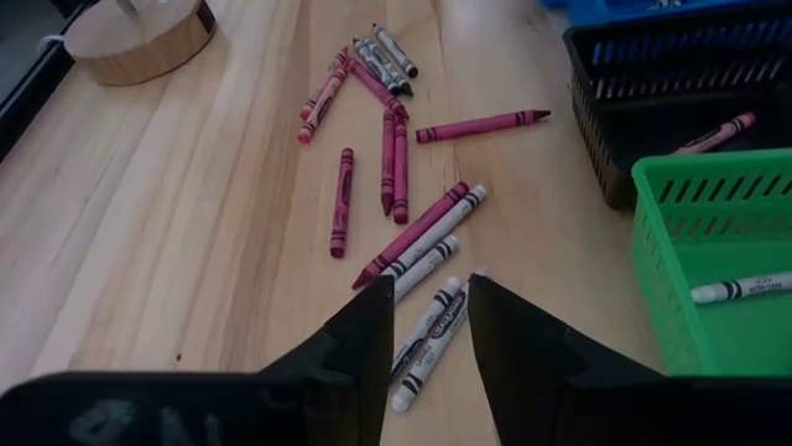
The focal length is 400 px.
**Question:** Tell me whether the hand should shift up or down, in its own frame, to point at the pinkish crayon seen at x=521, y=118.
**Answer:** up

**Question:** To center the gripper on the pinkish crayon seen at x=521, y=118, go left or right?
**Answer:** right

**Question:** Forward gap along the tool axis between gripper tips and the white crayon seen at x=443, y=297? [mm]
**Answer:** 84 millimeters

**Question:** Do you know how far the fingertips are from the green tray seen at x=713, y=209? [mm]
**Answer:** 162 millimeters

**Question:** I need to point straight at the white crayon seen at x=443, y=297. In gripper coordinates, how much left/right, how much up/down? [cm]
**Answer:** 1.3 centimeters to the right, then 4.9 centimeters down

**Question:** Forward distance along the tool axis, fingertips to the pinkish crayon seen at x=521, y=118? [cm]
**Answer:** 18.2 centimeters

